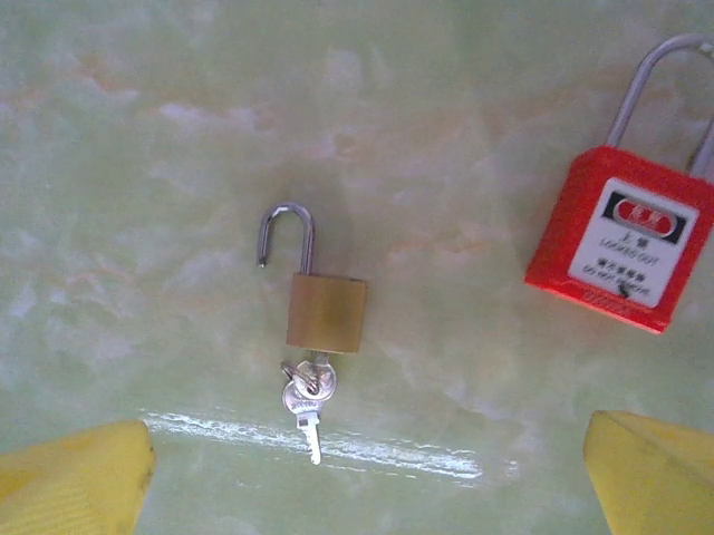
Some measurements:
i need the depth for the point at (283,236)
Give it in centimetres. 15.2 centimetres
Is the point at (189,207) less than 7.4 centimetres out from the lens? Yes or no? no
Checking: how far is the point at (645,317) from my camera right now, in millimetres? 125 millimetres
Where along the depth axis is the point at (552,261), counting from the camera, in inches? 5.1 inches
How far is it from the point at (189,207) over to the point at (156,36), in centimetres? 6.1 centimetres
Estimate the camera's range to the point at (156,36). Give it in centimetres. 15.1 centimetres
